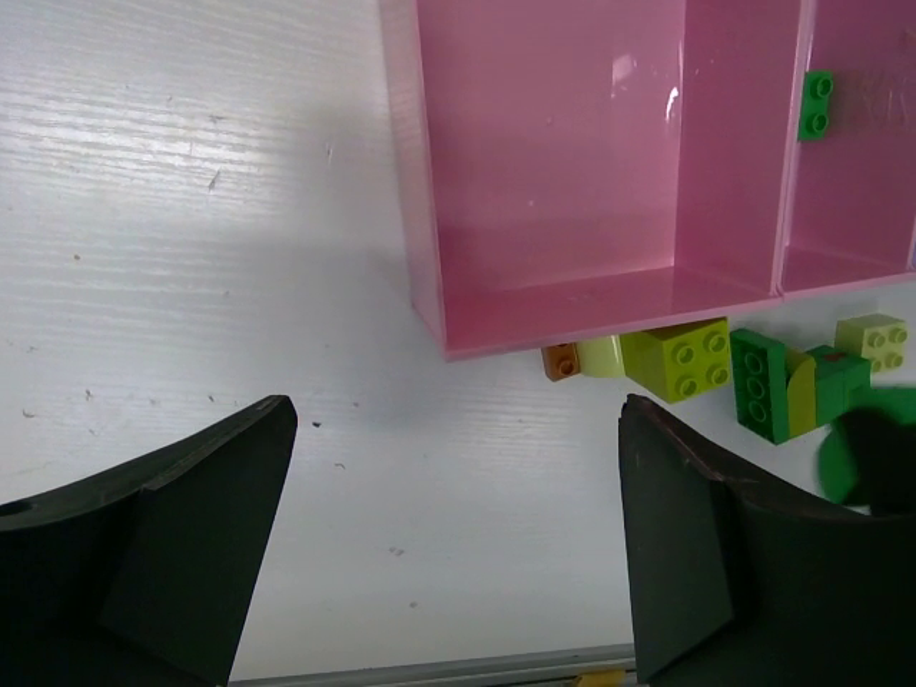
### For the green plastic brick located at (819, 82), what's the left/right correction for the gripper? No need to be exact.
That's 178 mm right.

### Camera-to-green plastic brick located at (819, 82) range? No need to be exact.
That's 267 mm.

